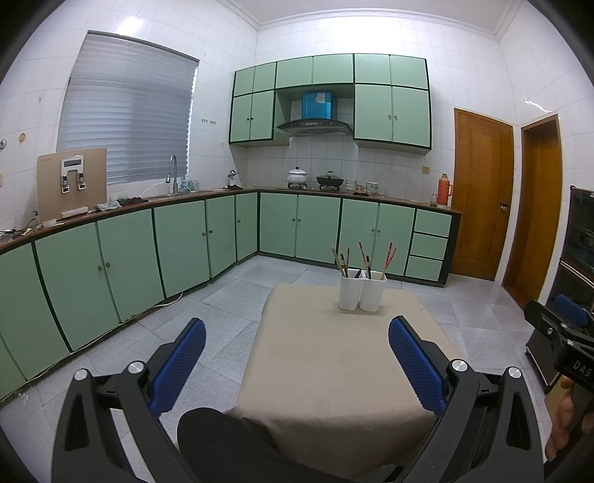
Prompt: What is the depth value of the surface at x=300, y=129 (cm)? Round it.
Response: around 230 cm

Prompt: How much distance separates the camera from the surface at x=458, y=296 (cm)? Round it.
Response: around 182 cm

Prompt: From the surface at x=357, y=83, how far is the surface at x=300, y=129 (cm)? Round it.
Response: around 84 cm

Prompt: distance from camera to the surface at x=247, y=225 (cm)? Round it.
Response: around 242 cm

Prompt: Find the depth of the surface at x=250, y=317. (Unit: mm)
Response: around 1520 mm

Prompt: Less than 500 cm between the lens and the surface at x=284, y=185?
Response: yes

